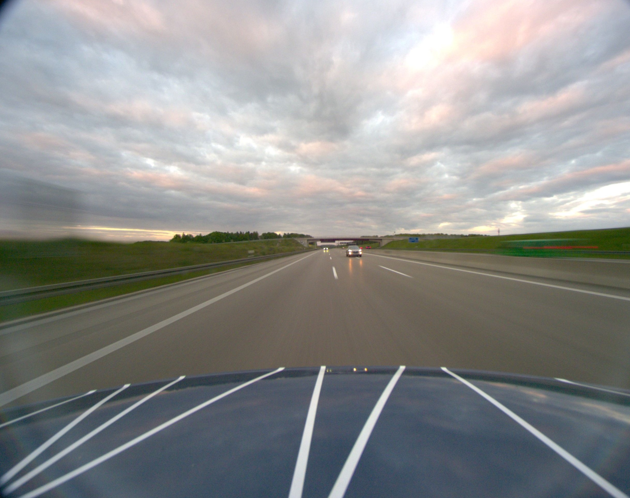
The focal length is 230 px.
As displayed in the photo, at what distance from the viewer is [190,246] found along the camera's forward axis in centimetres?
2000

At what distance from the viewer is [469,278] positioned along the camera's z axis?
424 inches

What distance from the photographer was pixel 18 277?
8.10 meters

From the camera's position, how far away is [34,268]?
8.91 m

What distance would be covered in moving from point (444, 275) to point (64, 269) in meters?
16.9

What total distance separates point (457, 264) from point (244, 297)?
14.1 metres

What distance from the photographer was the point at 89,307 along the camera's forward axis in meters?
7.30

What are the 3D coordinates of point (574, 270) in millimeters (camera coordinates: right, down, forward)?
(9374, 794, 8101)

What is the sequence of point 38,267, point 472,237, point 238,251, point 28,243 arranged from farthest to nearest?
point 472,237, point 238,251, point 28,243, point 38,267

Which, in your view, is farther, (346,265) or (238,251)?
(238,251)

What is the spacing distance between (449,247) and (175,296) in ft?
211

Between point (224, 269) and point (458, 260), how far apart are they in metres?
16.5

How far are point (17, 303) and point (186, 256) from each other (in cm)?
1236

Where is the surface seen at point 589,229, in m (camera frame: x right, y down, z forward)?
(37.05, -2.61, 30.13)

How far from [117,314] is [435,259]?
65.2 ft

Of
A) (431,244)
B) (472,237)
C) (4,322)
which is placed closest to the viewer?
(4,322)

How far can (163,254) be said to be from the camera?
15.8 meters

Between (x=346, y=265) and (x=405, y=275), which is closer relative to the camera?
(x=405, y=275)

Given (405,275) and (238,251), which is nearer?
(405,275)

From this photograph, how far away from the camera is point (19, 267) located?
8.50 m

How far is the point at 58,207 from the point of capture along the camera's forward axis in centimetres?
734

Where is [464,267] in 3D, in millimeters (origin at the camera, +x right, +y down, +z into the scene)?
(9656, 1159, 14768)

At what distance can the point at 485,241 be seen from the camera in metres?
48.4
